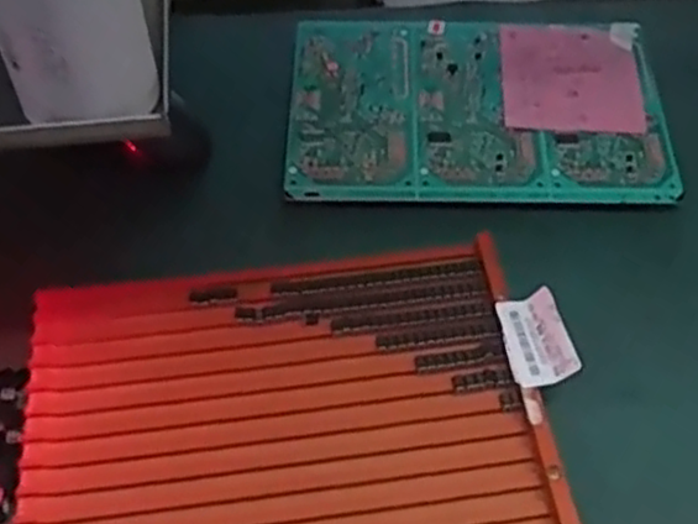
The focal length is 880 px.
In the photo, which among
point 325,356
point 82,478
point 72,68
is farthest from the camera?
point 325,356

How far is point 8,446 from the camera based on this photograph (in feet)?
1.322

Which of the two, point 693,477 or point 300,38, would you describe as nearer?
point 693,477

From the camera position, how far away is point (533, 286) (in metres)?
0.438

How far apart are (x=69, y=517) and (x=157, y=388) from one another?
71 mm

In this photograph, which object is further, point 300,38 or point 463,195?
point 300,38

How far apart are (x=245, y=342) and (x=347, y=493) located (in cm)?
9.3

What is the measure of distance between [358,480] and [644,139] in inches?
10.54

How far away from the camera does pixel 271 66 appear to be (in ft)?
1.990

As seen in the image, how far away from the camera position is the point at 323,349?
1.410 feet

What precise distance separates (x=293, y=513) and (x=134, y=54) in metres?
0.201

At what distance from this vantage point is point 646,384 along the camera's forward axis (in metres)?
0.417

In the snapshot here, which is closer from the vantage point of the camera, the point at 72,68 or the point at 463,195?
the point at 72,68

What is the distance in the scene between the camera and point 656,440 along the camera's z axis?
0.418 meters

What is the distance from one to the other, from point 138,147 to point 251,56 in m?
0.123

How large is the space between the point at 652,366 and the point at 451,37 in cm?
25.6

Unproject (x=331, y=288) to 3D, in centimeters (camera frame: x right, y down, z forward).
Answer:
(-0.9, 1.4, 44.8)

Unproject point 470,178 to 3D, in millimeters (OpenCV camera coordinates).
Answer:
(69, -47, 500)

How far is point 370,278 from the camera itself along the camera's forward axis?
0.452 meters

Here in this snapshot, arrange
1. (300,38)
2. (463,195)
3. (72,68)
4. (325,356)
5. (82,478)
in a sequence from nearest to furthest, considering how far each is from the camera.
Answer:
(72,68) < (82,478) < (325,356) < (463,195) < (300,38)

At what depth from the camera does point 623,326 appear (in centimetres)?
42.6

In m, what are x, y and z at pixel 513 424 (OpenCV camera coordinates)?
(0.076, 0.075, 0.401)

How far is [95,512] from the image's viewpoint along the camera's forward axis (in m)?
0.378
